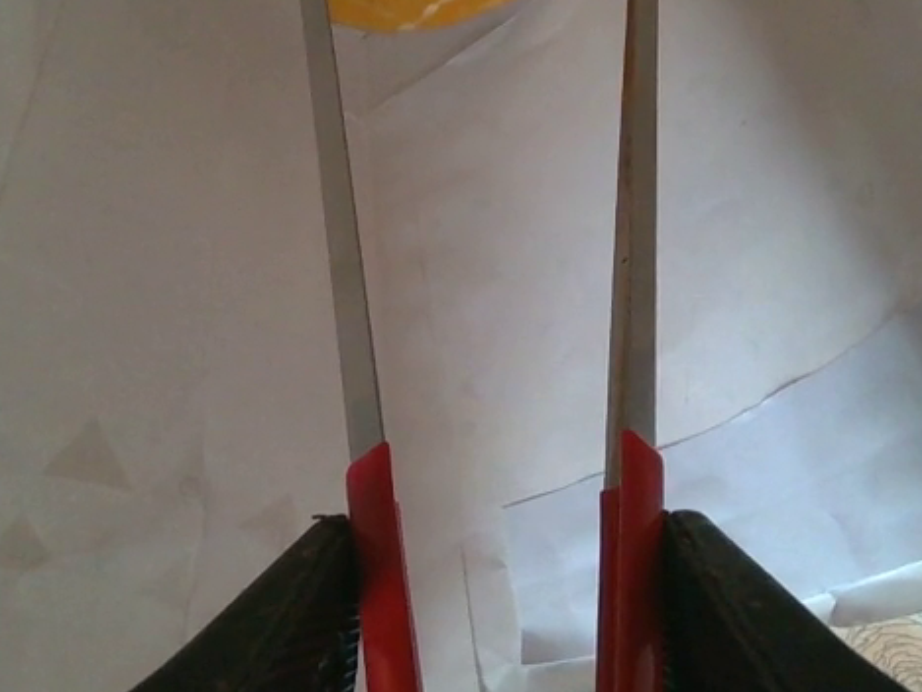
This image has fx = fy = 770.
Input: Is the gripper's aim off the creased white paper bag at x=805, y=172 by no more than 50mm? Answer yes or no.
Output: no
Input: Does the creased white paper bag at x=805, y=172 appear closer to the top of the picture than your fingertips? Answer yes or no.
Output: yes
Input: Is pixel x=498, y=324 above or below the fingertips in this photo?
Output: above
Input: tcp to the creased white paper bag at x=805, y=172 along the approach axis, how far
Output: 0.135m
